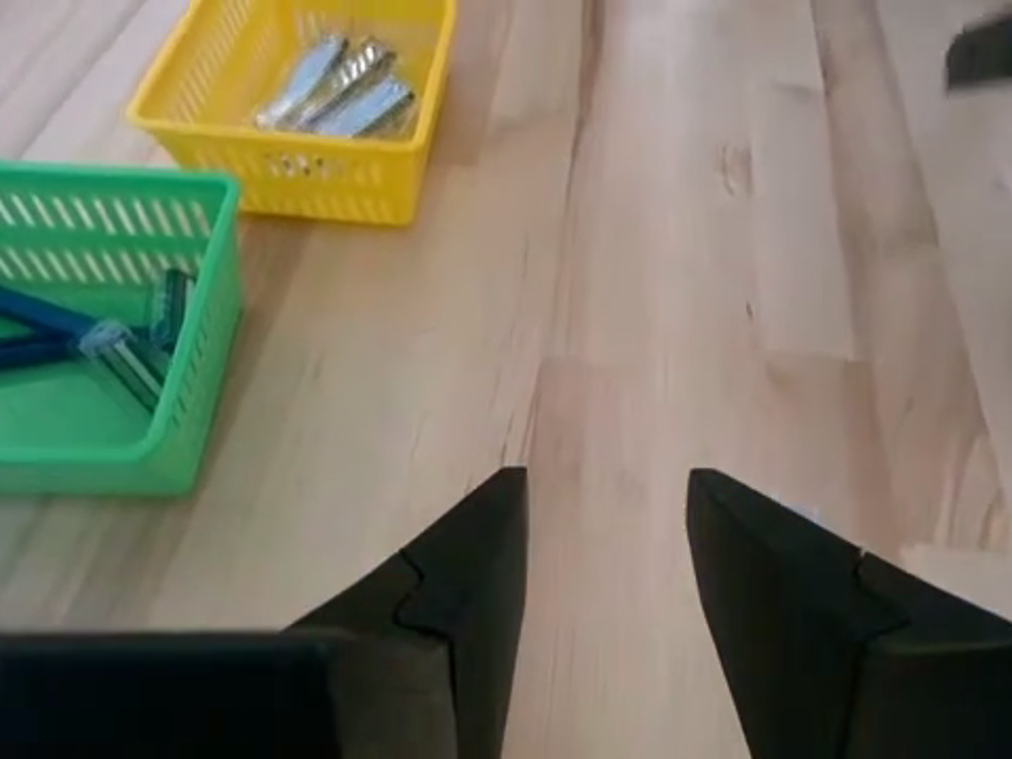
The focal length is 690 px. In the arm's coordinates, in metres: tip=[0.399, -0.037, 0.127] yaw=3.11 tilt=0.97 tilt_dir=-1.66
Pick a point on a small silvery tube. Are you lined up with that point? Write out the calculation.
Small silvery tube: at (321, 60)
Going straight down, the gripper lands at: (550, 686)
Offset right in the image ~ -0.120 m
Offset up in the image ~ 0.289 m
Image right, in the arm's axes = (cos(yaw), sin(yaw)) = (cos(3.11), sin(3.11)) = (-1.000, 0.032)
Image up, in the arm's axes = (-sin(yaw), cos(yaw)) = (-0.032, -1.000)
Move = offset right * image right + offset up * image up = -0.120 * (-1.000, 0.032) + 0.289 * (-0.032, -1.000) = (0.111, -0.293) m
Goal = tip + move = (0.399, -0.037) + (0.111, -0.293) = (0.510, -0.330) m
Length of the move = sqrt(0.111**2 + (-0.293)**2) = 0.313 m
Lined up (within 0.02 m)? 0.313 >= 0.02, so no
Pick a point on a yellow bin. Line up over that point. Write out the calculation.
Yellow bin: at (317, 178)
Going straight down, the gripper lands at: (550, 686)
Offset right in the image ~ -0.098 m
Offset up in the image ~ 0.180 m
Image right, in the arm's axes = (cos(yaw), sin(yaw)) = (cos(3.11), sin(3.11)) = (-1.000, 0.032)
Image up, in the arm's axes = (-sin(yaw), cos(yaw)) = (-0.032, -1.000)
Move = offset right * image right + offset up * image up = -0.098 * (-1.000, 0.032) + 0.180 * (-0.032, -1.000) = (0.092, -0.183) m
Goal = tip + move = (0.399, -0.037) + (0.092, -0.183) = (0.491, -0.220) m
Length of the move = sqrt(0.092**2 + (-0.183)**2) = 0.205 m
Lined up before moving (within 0.02 m)? 0.205 >= 0.02, so no
